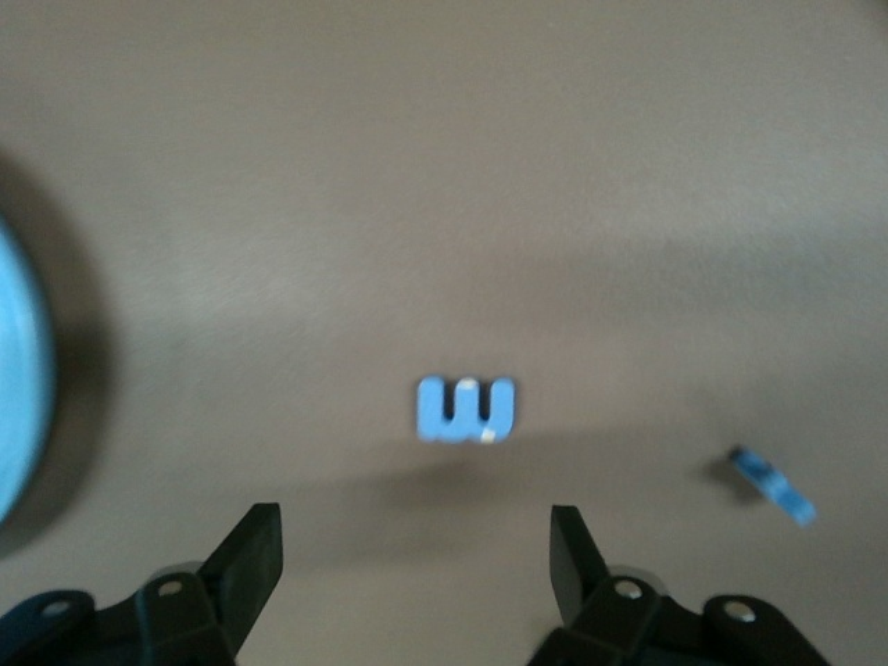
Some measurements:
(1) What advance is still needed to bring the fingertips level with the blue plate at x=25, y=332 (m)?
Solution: 0.034
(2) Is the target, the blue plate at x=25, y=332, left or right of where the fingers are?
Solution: left
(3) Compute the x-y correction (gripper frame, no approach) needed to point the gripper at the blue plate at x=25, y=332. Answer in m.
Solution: left: 0.143 / up: 0.062
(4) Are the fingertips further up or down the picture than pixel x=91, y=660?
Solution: up
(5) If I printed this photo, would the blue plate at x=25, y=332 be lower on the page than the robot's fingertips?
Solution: no
